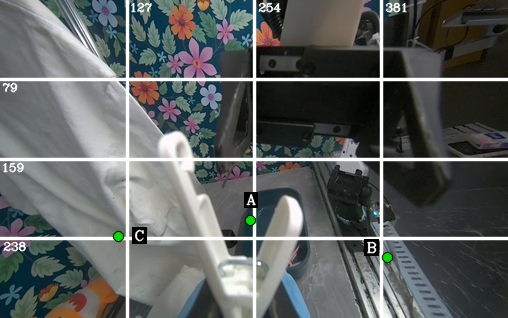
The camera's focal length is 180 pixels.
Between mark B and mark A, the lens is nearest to mark B.
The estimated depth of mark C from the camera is 38.1 centimeters.
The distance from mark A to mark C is 34.7 centimeters.
